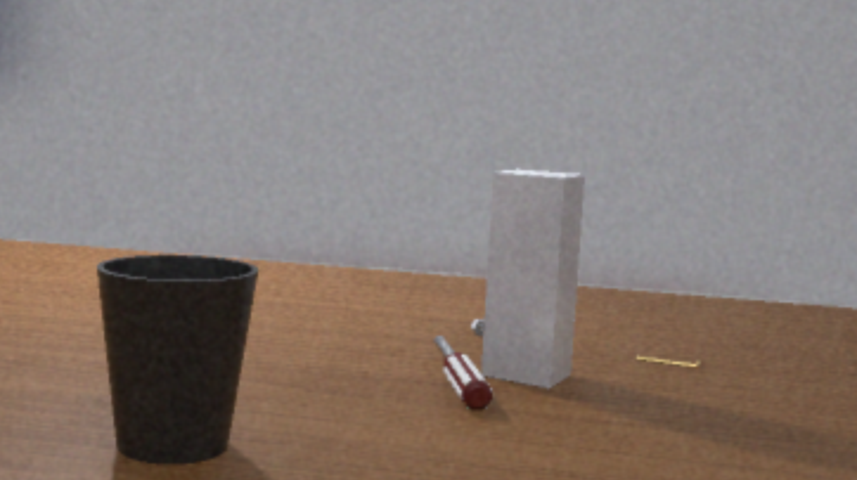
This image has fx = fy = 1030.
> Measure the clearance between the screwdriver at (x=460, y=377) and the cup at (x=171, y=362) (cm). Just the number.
14.3
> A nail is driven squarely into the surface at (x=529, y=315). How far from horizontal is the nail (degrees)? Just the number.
0
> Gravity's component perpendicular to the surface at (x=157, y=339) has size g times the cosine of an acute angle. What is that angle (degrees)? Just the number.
82
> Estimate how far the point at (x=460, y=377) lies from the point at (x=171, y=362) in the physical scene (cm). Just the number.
20.4
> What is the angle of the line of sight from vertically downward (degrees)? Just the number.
83
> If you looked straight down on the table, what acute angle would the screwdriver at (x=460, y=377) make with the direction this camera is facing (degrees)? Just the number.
9
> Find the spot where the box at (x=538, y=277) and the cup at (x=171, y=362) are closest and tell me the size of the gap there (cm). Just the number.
19.9
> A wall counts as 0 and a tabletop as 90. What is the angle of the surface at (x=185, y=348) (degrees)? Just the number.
8
